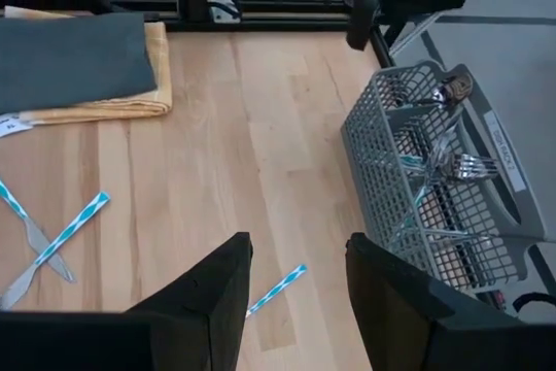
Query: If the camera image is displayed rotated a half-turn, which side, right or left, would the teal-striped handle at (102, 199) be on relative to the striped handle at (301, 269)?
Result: right
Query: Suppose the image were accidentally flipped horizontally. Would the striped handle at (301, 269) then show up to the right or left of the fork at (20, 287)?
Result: left
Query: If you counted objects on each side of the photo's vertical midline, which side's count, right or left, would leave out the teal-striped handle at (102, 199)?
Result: right
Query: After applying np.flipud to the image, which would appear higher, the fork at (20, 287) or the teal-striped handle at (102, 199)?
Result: the fork
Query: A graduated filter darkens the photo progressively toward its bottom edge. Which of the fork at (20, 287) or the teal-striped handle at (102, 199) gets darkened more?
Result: the fork
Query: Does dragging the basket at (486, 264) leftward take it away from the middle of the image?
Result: no
